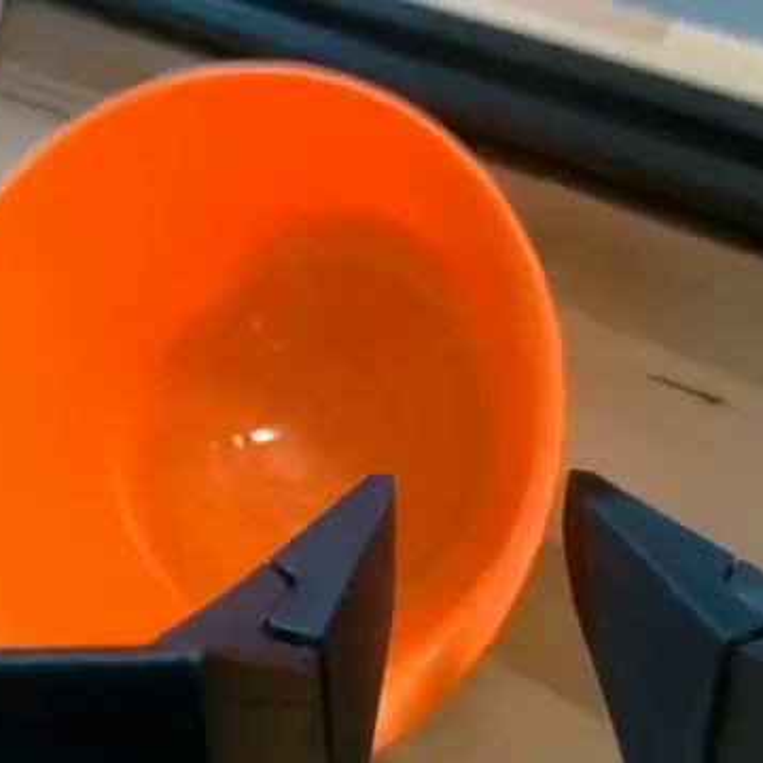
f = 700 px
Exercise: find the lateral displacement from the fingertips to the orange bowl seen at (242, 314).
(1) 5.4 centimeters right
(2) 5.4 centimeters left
2
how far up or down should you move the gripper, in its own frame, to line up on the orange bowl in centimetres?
1.2 centimeters up.
